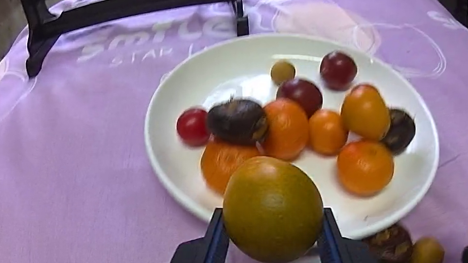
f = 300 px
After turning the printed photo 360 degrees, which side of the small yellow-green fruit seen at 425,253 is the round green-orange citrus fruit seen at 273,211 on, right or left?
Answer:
left
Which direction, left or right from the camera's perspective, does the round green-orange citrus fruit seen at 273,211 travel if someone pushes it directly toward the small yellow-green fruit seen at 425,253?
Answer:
right
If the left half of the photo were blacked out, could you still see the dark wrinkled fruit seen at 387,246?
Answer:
yes
